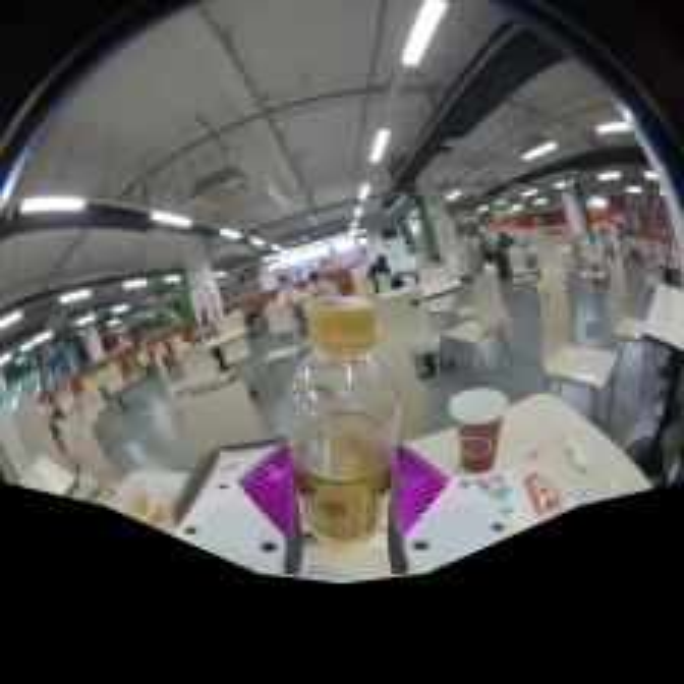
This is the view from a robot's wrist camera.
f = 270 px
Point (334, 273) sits twenty-two feet from the camera.
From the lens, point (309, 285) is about sixteen feet away.
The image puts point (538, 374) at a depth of six feet.
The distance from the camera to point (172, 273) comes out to twenty-one feet.
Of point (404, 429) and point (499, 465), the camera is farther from point (404, 429).
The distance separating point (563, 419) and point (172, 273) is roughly twenty-eight feet.
